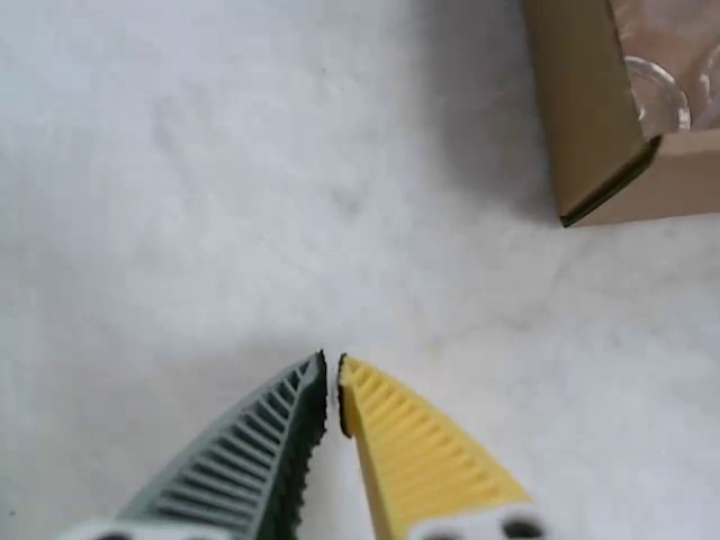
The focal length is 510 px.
nearer item, the spot at (277, 185) vs the spot at (592, 45): the spot at (592, 45)
more distant of the spot at (113, 44) / the spot at (640, 361): the spot at (113, 44)
camera depth of the spot at (213, 208): 156 millimeters
d(the spot at (277, 185), the spot at (592, 45)): 92 millimeters
distance from camera to the spot at (318, 447): 142 millimeters
